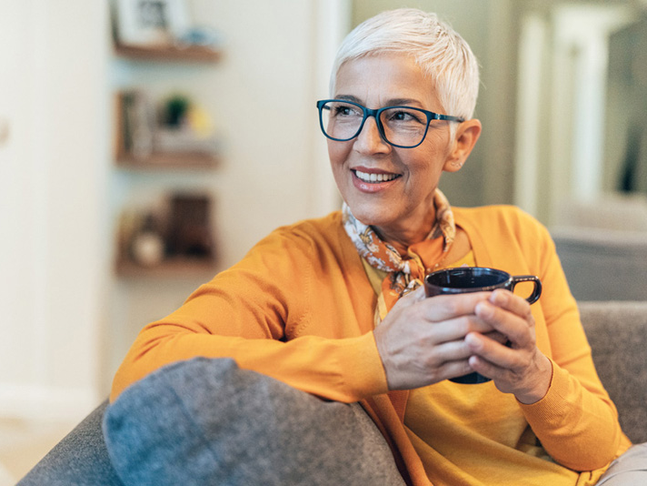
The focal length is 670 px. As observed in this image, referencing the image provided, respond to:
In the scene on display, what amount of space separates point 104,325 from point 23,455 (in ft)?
2.28

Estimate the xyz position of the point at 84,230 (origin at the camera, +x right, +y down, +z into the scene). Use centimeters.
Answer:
(-106, -5, 295)

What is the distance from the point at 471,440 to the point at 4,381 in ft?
8.43

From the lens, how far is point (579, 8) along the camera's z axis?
4.27 metres

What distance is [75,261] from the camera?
296cm

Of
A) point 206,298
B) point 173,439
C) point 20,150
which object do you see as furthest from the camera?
point 20,150

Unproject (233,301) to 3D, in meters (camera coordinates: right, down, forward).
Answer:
(-0.13, 0.08, 0.97)

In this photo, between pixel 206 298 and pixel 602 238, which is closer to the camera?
pixel 206 298

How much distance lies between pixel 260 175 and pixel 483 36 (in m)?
1.60

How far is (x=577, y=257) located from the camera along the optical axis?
2.20 metres

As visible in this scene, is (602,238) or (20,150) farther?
(20,150)

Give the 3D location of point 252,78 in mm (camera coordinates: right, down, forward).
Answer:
(-347, -797, 3251)

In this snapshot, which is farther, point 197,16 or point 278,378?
point 197,16

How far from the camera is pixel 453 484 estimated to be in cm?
105

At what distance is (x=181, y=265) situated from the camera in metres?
3.15

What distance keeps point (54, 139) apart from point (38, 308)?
75 cm

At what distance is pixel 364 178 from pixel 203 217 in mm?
2241

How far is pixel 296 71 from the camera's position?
128 inches

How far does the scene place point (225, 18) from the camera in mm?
3231

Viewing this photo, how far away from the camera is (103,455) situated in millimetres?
881

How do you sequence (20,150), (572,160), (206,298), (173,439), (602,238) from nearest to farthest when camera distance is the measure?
(173,439)
(206,298)
(602,238)
(20,150)
(572,160)

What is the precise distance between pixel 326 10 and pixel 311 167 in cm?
76

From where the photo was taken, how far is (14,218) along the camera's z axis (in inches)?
115
